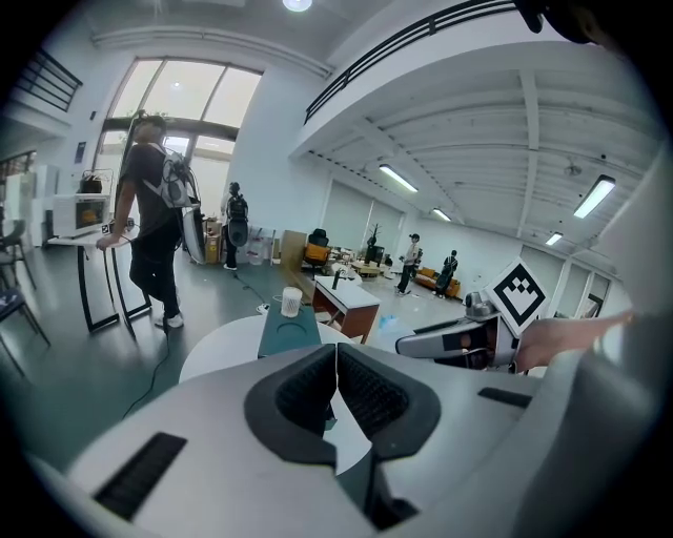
### Is the spot at pixel (264,220) at less than 2 m from the camera? True or false?
false

### Let me check the distance from the spot at pixel (251,171) to the box at (290,328). No need to be exact. Tell me briefly.
About 3.7 m, straight-line.

### Which sits closer to the camera, the box at (290,328) or the spot at pixel (376,150), in this frame? Tell me briefly.
the box at (290,328)

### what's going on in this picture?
a gripper's black jaws point toward a round white table with a white cup on a green object, in a big open room with several people standing around and another gripper-like device with a black and white marker held off to the right.

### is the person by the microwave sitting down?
no, they're standing

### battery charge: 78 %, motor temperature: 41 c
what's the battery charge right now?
the battery charge is 78 %.

